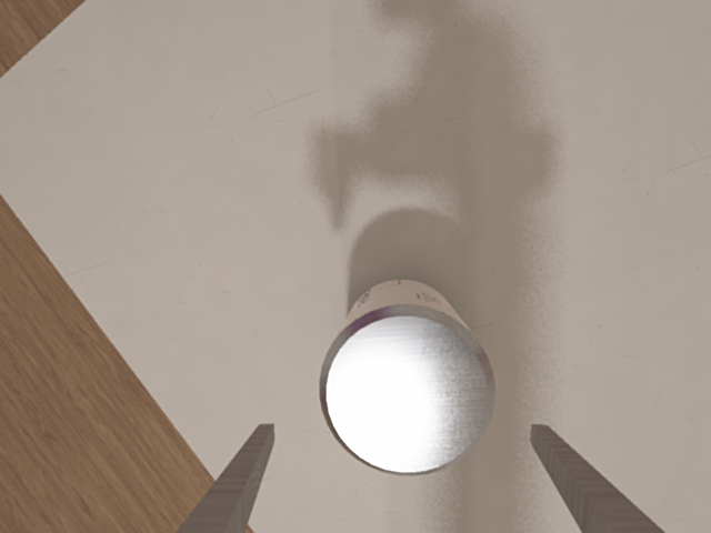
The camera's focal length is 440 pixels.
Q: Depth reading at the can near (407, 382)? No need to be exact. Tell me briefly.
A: Looks like 7 inches.
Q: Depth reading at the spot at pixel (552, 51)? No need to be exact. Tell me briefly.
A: Looks like 11 inches.
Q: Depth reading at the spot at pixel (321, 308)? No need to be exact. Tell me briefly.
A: Looks like 12 inches.
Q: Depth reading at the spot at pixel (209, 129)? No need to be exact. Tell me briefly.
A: Looks like 11 inches.
